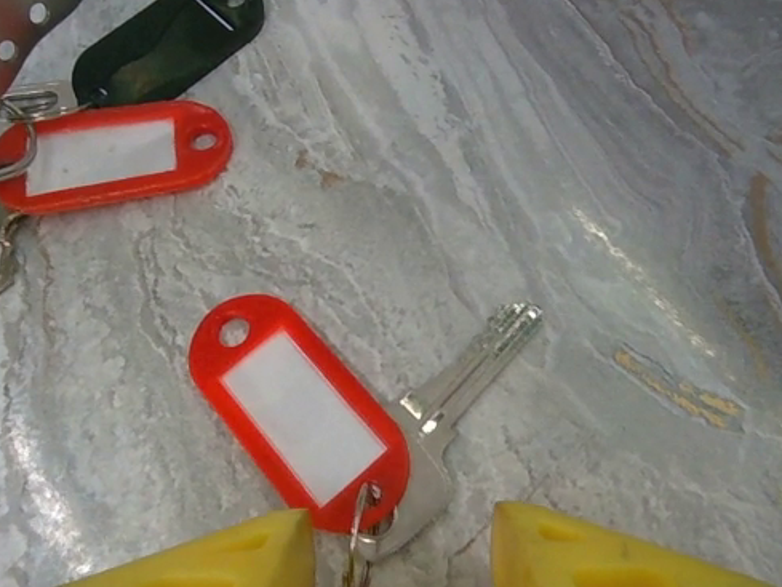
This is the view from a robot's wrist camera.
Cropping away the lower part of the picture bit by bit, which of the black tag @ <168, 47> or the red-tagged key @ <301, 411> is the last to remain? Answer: The black tag
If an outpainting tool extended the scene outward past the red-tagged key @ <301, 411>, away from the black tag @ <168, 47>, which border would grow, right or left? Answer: Right
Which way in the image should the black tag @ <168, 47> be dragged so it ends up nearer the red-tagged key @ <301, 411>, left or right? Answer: Right
